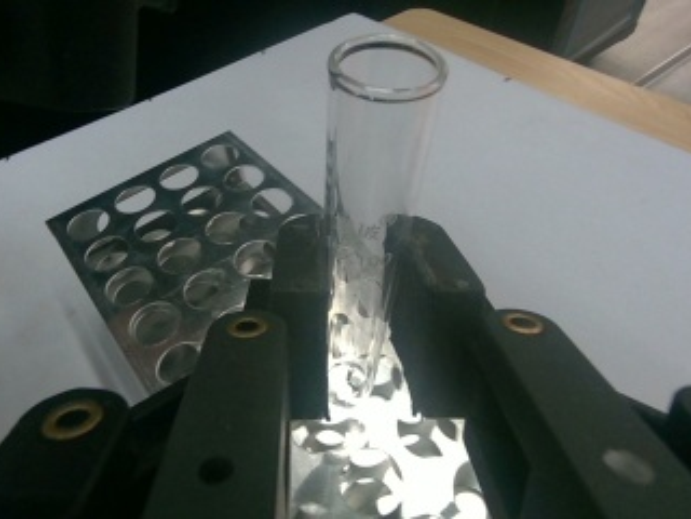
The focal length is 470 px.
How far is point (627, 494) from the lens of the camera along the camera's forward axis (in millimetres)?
48

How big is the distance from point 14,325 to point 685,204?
417 millimetres

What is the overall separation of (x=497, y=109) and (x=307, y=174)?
0.558 ft

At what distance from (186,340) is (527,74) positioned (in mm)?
427

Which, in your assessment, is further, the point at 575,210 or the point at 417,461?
the point at 575,210

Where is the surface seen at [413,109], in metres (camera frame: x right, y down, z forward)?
(0.010, -0.023, 0.072)

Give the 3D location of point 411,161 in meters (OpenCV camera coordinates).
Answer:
(0.011, -0.016, 0.078)

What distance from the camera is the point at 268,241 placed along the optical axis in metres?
0.196

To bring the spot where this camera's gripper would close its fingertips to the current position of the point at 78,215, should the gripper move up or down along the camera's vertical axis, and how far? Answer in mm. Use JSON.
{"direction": "up", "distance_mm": 27}

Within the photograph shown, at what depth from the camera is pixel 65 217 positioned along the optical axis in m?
0.209

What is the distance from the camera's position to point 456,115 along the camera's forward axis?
38.3cm

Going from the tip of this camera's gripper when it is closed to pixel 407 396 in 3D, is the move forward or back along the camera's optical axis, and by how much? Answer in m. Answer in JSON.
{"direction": "forward", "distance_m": 0.031}

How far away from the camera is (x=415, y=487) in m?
0.133

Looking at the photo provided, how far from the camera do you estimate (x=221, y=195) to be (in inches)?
8.48

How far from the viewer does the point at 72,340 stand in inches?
9.83

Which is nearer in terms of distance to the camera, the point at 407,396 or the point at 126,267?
the point at 407,396

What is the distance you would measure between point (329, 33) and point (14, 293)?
14.90 inches

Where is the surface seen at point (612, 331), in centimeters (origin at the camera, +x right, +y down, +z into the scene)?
(13.9, 3.8, 25.1)

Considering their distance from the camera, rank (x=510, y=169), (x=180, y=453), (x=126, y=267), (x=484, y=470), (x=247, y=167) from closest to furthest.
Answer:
(x=180, y=453) → (x=484, y=470) → (x=126, y=267) → (x=247, y=167) → (x=510, y=169)

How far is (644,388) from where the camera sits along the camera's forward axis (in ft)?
0.755

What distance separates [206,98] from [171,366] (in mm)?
311

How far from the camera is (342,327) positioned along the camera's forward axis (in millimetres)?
99

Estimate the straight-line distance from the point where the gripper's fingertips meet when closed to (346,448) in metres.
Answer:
0.049

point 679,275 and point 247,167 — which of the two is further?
point 679,275

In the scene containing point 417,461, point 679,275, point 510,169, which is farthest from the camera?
point 510,169

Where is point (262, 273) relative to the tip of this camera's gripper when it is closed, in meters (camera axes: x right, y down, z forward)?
(-0.036, -0.001, 0.072)

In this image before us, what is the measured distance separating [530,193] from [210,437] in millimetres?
309
